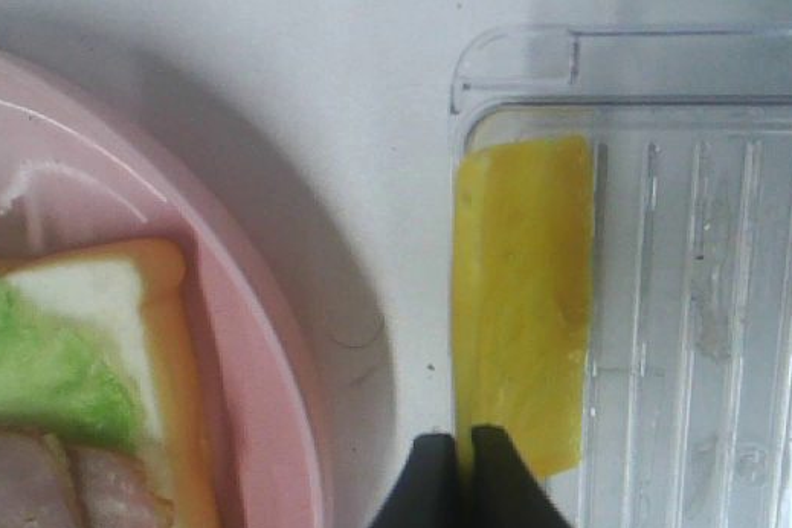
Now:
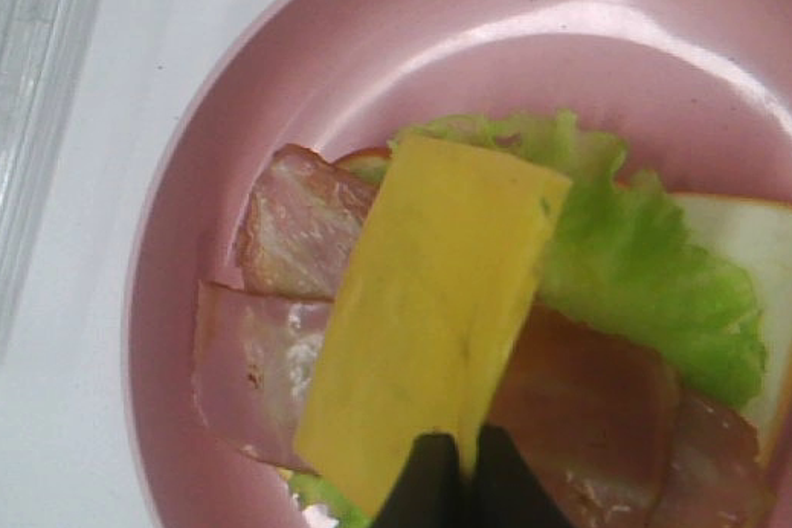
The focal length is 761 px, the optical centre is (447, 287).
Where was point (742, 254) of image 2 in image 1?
[78, 311]
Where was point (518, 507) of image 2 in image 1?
on the gripper
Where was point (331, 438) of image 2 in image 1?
out of view
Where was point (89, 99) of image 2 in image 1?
out of view
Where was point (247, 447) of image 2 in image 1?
out of view
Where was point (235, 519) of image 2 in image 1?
out of view
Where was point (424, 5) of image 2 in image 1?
out of view
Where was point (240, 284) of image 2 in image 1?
out of view
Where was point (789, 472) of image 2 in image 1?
[235, 450]
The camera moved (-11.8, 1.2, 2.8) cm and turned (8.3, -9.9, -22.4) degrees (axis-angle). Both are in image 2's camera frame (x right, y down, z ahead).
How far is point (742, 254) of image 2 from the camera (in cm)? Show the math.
Same point in image 1: (78, 311)
Lens distortion: small
Without the rotation = (78, 311) rotated by (-8.3, 9.9, 22.4) degrees = (223, 305)
Shift in x = 223 - 742 = -519 px
Pixels from centre = 223 - 447 = -224 px
Depth = (focal length * move right - pixels from centre * move ahead) / shift = (761 * (-11.8) - (-224) * 2.8) / (-519) = (-8979.8 - (-627.2)) / (-519) = -8352.6 / (-519) = 16.1 cm
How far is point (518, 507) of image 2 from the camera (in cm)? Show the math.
Same point in image 1: it moves with the camera, so can't triangulate
Estimated depth ~ 9.2 cm
